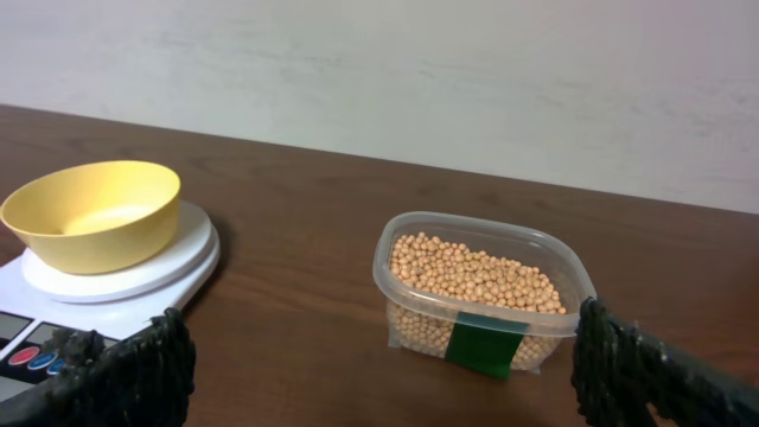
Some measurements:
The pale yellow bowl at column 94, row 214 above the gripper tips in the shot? Yes.
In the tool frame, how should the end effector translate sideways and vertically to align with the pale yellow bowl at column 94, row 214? It's 25.2 cm to the left and 7.1 cm down in the gripper's frame.
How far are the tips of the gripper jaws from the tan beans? Around 22.4 cm, I'd say.
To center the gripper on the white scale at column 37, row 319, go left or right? Left, I think.
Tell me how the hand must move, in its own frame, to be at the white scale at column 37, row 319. The hand-frame displacement from the fingertips to the white scale at column 37, row 319 is 24.4 cm to the left, 11.3 cm down and 14.3 cm forward.
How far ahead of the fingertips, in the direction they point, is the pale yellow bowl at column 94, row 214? Estimated 23.3 cm.
